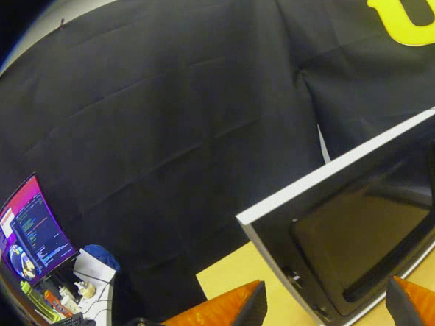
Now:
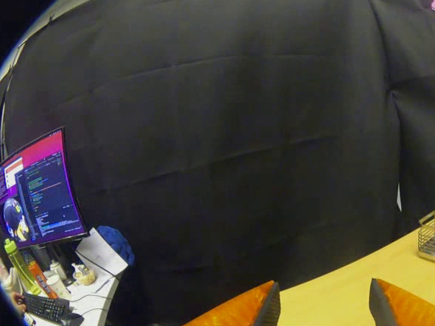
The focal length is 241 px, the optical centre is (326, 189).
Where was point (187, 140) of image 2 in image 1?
[133, 154]
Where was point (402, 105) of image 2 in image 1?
[311, 81]
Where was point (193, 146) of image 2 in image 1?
[140, 158]
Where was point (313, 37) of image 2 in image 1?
[216, 42]
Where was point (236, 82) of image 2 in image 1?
[160, 98]
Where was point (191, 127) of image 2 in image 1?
[134, 143]
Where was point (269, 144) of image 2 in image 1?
[197, 142]
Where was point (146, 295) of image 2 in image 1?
[139, 293]
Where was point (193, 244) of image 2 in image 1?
[161, 238]
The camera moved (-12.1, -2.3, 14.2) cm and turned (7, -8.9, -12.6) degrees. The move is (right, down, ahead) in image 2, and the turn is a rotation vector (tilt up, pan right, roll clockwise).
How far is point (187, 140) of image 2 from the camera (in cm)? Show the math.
Same point in image 1: (133, 154)
Lens distortion: too large to triangulate
Depth ≈ 59.0 cm
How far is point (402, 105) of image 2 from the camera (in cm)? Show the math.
Same point in image 1: (311, 81)
Lens distortion: too large to triangulate
Depth ≈ 90.8 cm
